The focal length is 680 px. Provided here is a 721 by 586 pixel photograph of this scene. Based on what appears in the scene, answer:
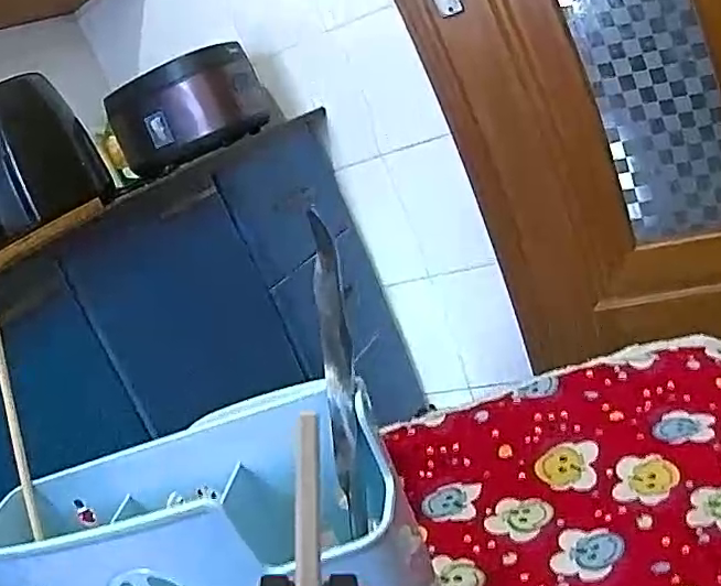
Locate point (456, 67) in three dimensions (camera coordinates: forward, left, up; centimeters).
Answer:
(129.6, -19.5, 45.5)

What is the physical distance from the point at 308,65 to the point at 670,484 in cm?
129.9

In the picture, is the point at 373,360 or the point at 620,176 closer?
the point at 620,176

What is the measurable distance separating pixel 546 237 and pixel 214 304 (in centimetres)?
69.5

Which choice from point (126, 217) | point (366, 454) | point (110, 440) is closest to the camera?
point (366, 454)

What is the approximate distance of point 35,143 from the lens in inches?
40.75

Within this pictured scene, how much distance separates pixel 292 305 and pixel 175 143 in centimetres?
39.3

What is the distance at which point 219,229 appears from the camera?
114.6 cm

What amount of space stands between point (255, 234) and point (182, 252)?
0.665 feet

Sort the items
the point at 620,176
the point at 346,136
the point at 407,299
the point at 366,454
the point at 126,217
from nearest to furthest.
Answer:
1. the point at 366,454
2. the point at 126,217
3. the point at 620,176
4. the point at 346,136
5. the point at 407,299

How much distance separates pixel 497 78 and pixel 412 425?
99.1 centimetres

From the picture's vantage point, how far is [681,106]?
1.163 m

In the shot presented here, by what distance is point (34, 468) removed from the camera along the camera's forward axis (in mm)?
744

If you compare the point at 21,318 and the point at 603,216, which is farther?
the point at 603,216

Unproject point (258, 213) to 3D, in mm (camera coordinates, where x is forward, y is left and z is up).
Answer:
(1250, 187, 152)

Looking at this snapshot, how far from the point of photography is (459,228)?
147.4 centimetres

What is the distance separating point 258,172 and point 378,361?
20.26 inches

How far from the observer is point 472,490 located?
39.2 cm

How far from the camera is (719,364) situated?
1.316 ft

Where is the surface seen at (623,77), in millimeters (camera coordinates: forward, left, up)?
(1186, -500, 428)

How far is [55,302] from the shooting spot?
32.62 inches

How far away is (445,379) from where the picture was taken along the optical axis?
65.04 inches
